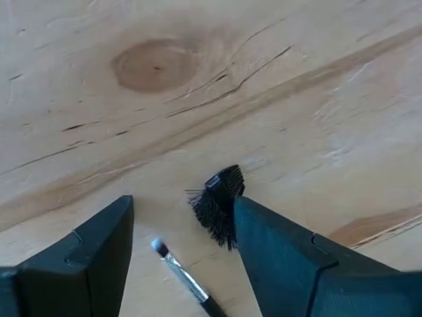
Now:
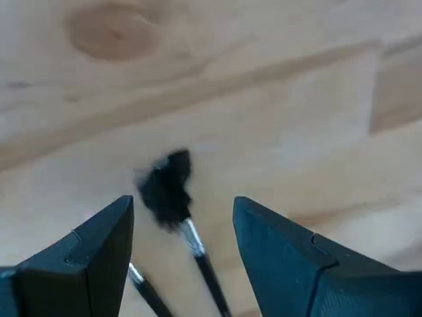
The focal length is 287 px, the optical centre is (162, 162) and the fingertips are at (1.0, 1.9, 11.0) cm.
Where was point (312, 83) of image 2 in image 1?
[359, 81]
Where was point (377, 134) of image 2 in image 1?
out of view
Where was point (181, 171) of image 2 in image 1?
[232, 187]
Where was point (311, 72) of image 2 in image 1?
[355, 71]
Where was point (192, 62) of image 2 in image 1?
[231, 81]
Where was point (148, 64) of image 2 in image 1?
[189, 90]
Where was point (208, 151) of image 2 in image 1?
[260, 164]
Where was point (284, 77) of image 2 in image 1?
[327, 80]
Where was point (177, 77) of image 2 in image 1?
[219, 97]
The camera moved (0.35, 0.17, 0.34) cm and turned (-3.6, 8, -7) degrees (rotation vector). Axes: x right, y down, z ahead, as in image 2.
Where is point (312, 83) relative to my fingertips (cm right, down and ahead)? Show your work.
Match in image 1: (359, 81)
Lens distortion: small
With the camera's turn undone = (359, 81) rotated by (3.6, -8, 7) degrees = (316, 90)
Parallax in y = 90 - 83 = 7 px, too small to triangulate
Depth ≈ 10.8 cm
Right of the camera = (x - centre x) · depth / focal length = (312 - 162) · 10.8 / 287 = 5.6 cm
Down from the camera = (y - centre y) · depth / focal length = (83 - 162) · 10.8 / 287 = -3.0 cm
From the fingertips = (right, down, depth) - fingertips = (5.6, -3.0, 10.8) - (1.0, 1.9, 11.0) = (4.6, -4.9, -0.2) cm
Between the fingers? no
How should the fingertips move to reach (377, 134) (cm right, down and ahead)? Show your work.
Match in image 1: out of view, so can't triangulate
Depth ≈ 12.7 cm
Right of the camera = (x - centre x) · depth / focal length = (377 - 162) · 12.7 / 287 = 9.5 cm
Down from the camera = (y - centre y) · depth / focal length = (134 - 162) · 12.7 / 287 = -1.2 cm
From the fingertips = (right, down, depth) - fingertips = (9.5, -1.2, 12.7) - (1.0, 1.9, 11.0) = (8.5, -3.1, 1.7) cm
Between the fingers? no
